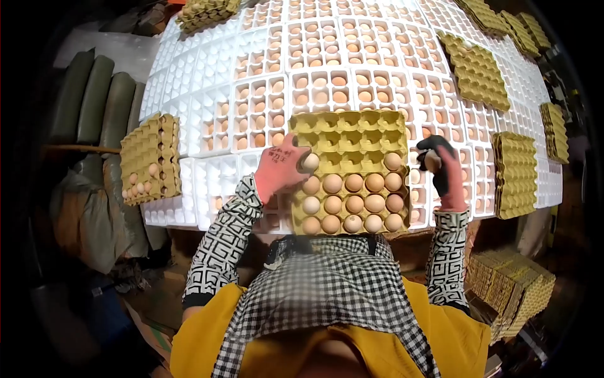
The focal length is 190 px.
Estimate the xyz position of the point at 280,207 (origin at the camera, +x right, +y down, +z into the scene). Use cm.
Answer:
(-6.7, 3.6, 54.8)

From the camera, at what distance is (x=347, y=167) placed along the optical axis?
439 millimetres

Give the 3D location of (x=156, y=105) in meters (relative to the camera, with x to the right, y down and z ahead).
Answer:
(-0.628, -0.378, 0.575)

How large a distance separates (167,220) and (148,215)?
158 millimetres

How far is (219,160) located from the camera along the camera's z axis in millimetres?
561

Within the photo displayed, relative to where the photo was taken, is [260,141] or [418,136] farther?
[260,141]

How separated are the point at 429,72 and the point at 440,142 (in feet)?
1.256

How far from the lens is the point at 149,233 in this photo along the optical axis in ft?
3.309

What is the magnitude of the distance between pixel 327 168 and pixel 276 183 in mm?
145

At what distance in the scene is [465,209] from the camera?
26.4cm

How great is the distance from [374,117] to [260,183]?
0.994ft

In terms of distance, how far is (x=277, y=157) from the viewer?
1.173 feet

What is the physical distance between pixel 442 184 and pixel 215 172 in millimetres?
603

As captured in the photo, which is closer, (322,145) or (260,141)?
(322,145)

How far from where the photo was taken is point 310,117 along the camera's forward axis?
43.1 cm

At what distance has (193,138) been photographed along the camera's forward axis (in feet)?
1.846

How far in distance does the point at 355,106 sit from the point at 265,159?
305 mm

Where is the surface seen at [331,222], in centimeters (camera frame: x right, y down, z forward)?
(6.4, 6.3, 43.8)

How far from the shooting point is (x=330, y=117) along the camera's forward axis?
437 millimetres

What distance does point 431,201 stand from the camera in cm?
47.0
